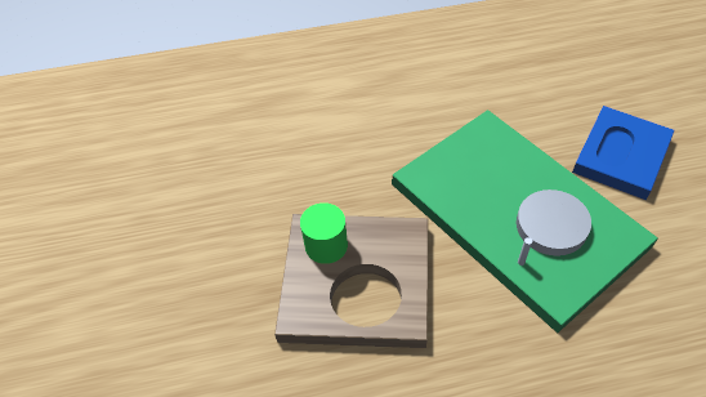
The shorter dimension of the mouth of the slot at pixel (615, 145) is 20 millimeters.
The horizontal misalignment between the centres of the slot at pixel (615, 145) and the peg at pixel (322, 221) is 208 millimeters.
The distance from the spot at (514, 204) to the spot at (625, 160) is 89 millimeters.
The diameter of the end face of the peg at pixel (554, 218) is 44 millimeters.
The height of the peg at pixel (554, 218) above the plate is 8 millimeters.
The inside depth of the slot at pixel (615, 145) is 4 millimeters.
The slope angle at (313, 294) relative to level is 0 degrees.
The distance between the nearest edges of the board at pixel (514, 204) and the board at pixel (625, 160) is 9 millimeters.
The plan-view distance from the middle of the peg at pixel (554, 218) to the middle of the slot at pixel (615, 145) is 85 millimeters.
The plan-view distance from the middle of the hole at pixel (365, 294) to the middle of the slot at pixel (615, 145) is 203 millimeters.
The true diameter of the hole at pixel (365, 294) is 42 millimeters.
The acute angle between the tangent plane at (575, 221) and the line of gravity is 90 degrees.
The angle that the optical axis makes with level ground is 52 degrees.
